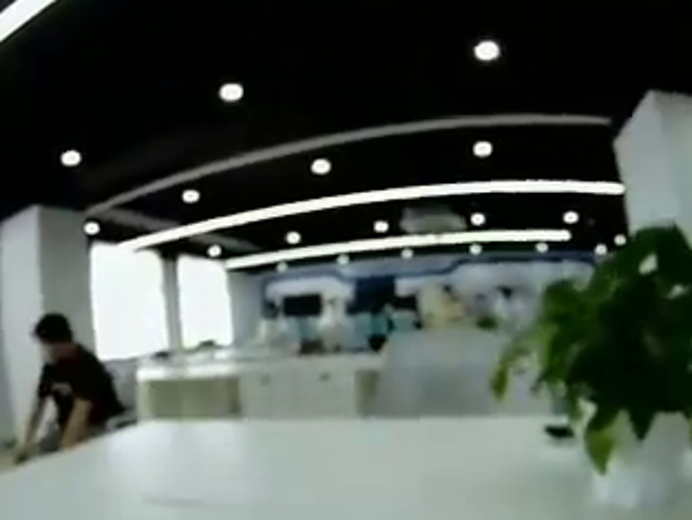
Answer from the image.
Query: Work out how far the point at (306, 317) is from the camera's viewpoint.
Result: Somewhere near 454.7 cm.
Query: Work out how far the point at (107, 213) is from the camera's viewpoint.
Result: Somewhere near 436.0 cm.
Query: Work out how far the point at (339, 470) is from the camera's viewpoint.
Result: Somewhere near 69.6 cm.
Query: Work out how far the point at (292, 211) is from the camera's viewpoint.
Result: Somewhere near 471.9 cm.
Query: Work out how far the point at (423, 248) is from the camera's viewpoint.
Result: Somewhere near 499.8 cm.
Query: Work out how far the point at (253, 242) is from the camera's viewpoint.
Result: Somewhere near 486.9 cm.
